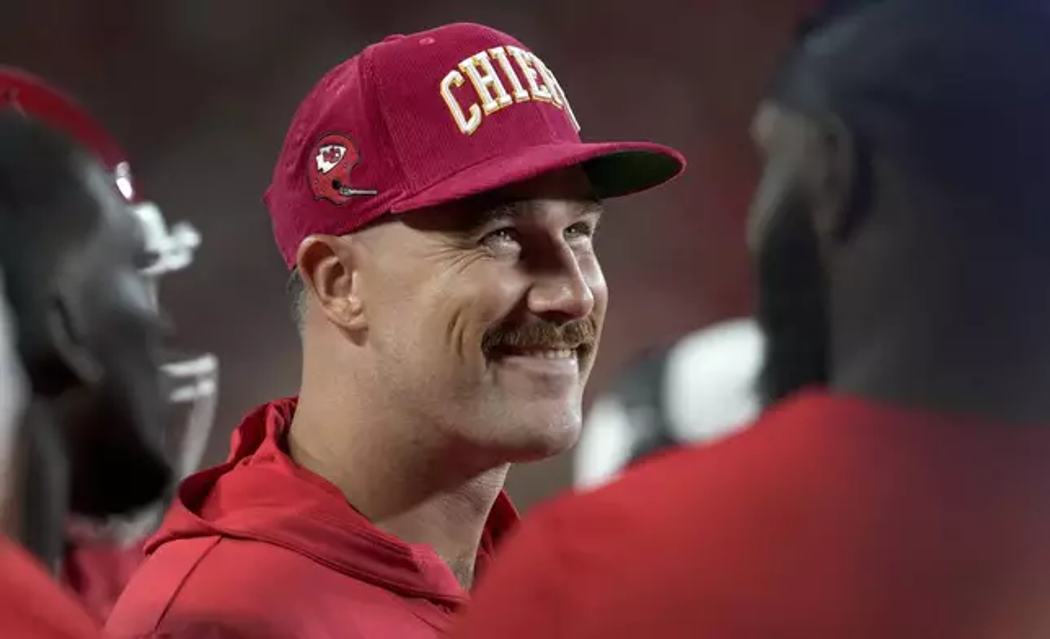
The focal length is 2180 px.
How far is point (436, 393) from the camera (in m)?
1.247
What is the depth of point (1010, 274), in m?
0.783
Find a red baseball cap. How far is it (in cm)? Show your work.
Position in the image: (436, 134)
Edges: (279, 157), (680, 154)
Size in pixels = sqrt((680 - 279)^2 + (157 - 154)^2) = 401 px
True size: about 23.2 cm
Distance from the camera = focal length * true size / size in pixels = 2180 * 23.2 / 401 = 126.1 cm
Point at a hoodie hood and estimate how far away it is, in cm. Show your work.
Position in the image: (308, 515)
Edges: (191, 476), (478, 571)
Size in pixels = sqrt((478 - 191)^2 + (571 - 476)^2) = 302 px
True size: about 17.4 cm
Distance from the camera = focal length * true size / size in pixels = 2180 * 17.4 / 302 = 125.6 cm
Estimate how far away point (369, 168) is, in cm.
125.1
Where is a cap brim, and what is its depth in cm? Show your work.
Position in the image: (545, 158)
Edges: (392, 207), (682, 158)
Size in pixels = sqrt((682 - 392)^2 + (207 - 158)^2) = 294 px
True size: about 17.3 cm
Distance from the camera = focal length * true size / size in pixels = 2180 * 17.3 / 294 = 128.3 cm
